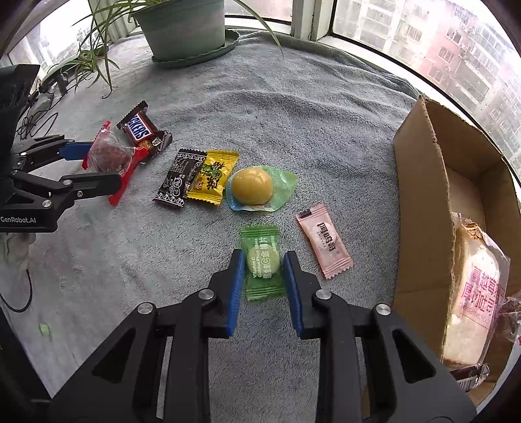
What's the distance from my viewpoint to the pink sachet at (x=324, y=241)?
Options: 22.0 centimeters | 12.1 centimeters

12.1 centimeters

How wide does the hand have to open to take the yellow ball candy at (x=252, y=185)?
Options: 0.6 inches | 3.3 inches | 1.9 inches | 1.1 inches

1.1 inches

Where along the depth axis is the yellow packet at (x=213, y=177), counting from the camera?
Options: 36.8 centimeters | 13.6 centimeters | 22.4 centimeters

13.6 centimeters

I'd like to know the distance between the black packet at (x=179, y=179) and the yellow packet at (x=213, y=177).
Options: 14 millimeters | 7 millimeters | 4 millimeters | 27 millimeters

27 millimeters

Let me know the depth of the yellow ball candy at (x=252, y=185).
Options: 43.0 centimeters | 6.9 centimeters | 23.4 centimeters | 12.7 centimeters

12.7 centimeters

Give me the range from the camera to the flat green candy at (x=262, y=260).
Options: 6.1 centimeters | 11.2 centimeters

11.2 centimeters

